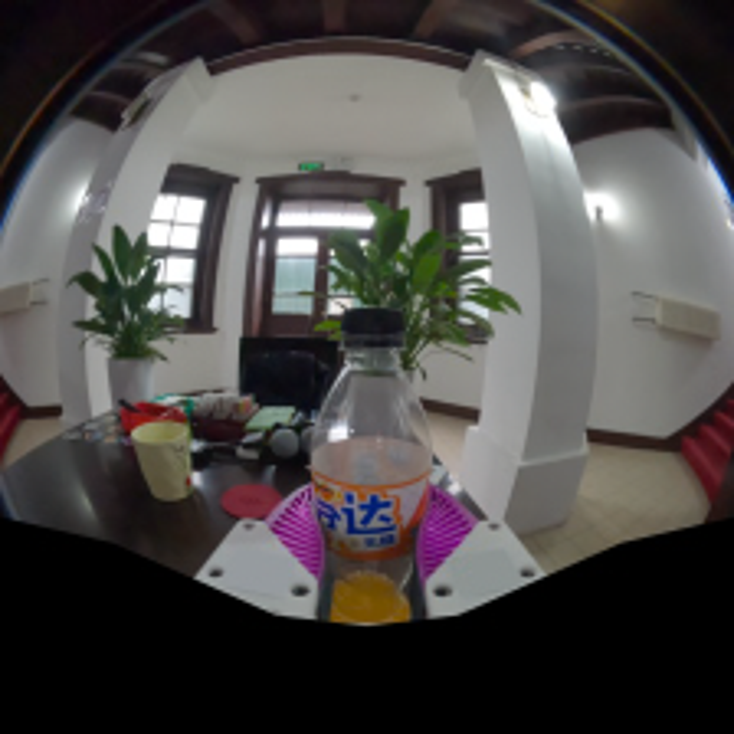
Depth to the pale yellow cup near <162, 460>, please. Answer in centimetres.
28 centimetres
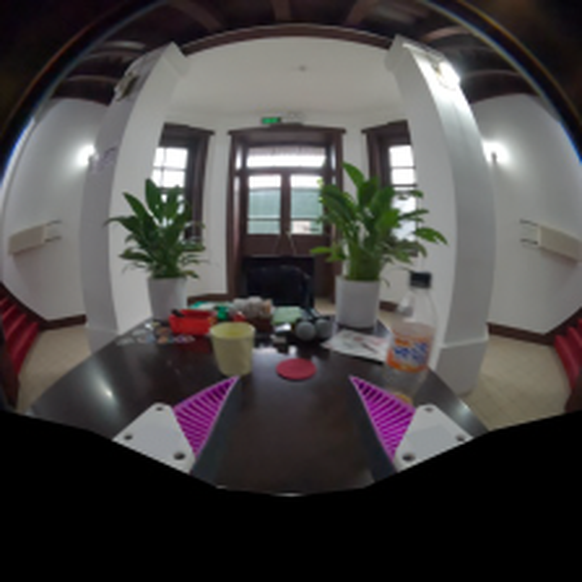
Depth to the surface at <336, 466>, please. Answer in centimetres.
24 centimetres
